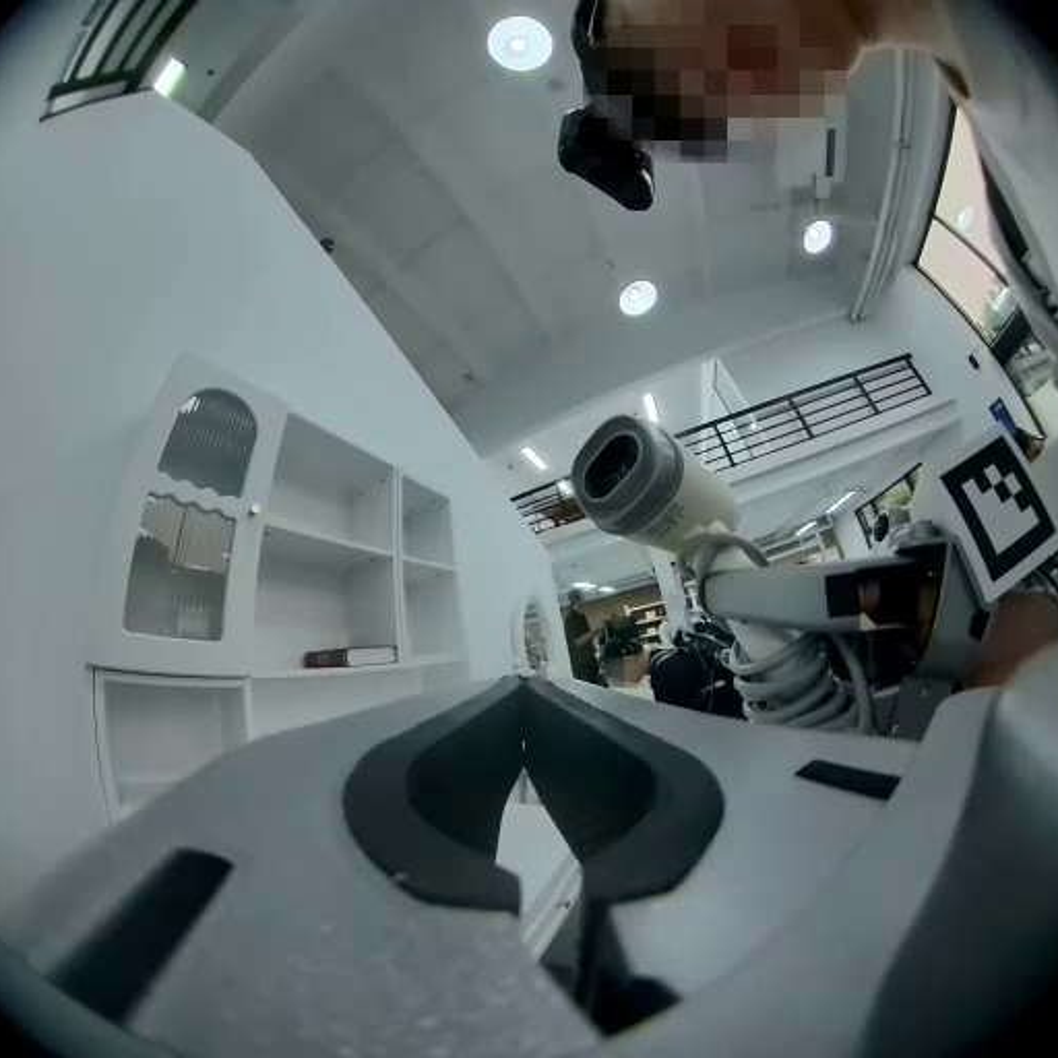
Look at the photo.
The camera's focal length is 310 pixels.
[INFO] the dryer at 643,478 breadth: 3.5 inches.
[INFO] depth at the dryer at 643,478: 6.3 inches.
